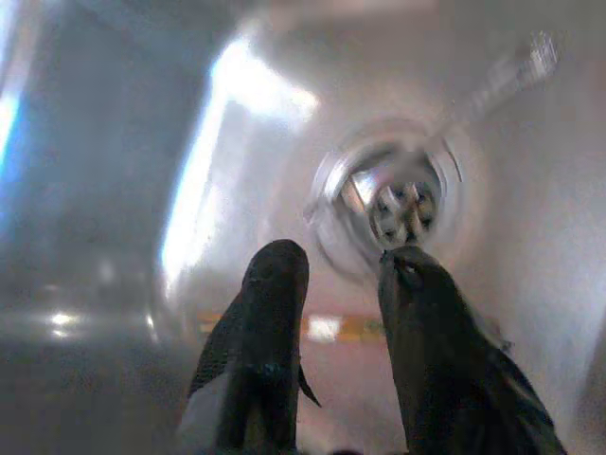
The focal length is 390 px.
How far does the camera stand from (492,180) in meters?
0.219

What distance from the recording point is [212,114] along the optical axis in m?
0.323

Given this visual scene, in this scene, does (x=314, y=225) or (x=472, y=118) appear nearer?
(x=472, y=118)

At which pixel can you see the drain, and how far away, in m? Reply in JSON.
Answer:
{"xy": [398, 204], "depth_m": 0.247}

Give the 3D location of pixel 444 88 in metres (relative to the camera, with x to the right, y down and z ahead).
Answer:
(0.085, -0.087, 0.230)

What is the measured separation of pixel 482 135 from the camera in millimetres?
220

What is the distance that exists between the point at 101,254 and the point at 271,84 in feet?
0.615

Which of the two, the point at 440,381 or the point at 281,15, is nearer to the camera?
the point at 440,381

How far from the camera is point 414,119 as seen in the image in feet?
0.794

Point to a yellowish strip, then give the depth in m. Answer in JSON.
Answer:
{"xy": [331, 328], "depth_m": 0.241}

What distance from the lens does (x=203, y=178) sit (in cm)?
32.6

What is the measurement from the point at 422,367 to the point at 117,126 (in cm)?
28.6

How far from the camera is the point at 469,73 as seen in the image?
22.1 cm

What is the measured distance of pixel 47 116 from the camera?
0.827 ft

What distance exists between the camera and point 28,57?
239 millimetres

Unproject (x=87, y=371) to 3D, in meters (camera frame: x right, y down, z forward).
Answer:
(-0.142, 0.090, 0.247)

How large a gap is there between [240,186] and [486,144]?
0.598 ft

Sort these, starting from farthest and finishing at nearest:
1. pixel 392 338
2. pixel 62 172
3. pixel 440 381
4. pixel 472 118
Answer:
pixel 62 172 → pixel 472 118 → pixel 392 338 → pixel 440 381

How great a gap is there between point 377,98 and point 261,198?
11.3 cm
